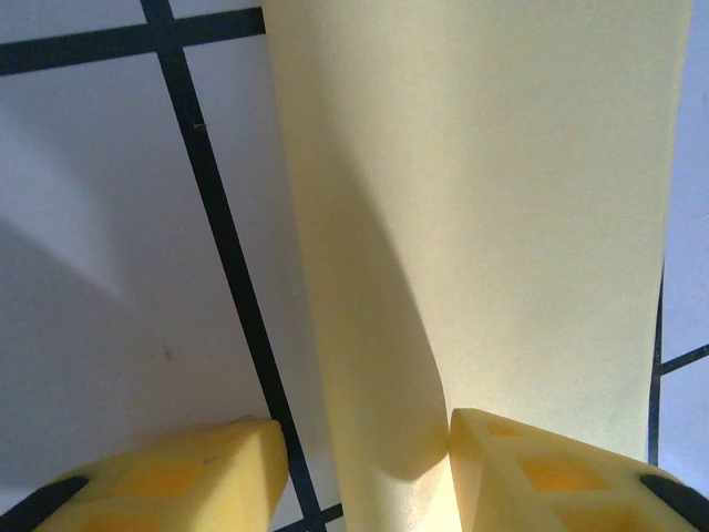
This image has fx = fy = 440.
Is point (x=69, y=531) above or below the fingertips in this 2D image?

Below.

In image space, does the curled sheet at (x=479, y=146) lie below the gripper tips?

No.

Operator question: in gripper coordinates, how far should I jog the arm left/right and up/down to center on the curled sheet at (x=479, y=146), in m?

0.024 m to the right and 0.055 m up.

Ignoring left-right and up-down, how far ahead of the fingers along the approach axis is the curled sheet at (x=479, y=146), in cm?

2.0 cm.

